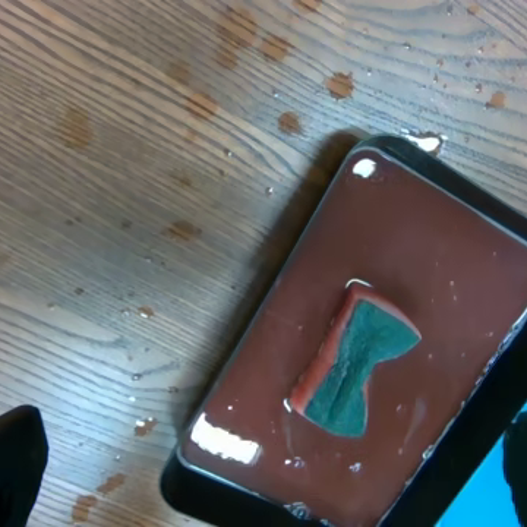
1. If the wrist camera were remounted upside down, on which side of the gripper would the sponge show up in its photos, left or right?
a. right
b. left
b. left
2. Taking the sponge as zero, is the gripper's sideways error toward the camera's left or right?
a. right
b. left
b. left
